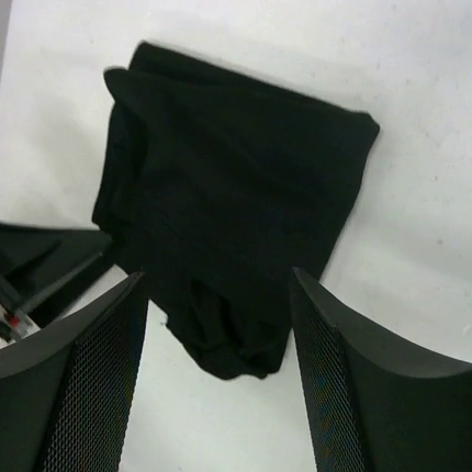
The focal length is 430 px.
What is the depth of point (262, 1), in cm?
27.9
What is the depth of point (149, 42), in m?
0.35
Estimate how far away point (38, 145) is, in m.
0.48
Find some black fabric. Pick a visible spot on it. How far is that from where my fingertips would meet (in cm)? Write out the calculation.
Where the fingertips would meet: pixel (217, 279), depth ≈ 14.9 cm
Black fabric: pixel (232, 180), depth ≈ 27.8 cm
Ahead = object depth − fingertip depth = 27.8 − 14.9 = 12.9 cm
Right of the fingertips ≈ 0.5 cm
Down from the fingertips ≈ -4.7 cm
Total distance = √(ahead² + right² + down²) = √(12.9² + 0.5² + (-4.7)²) = 13.7 cm
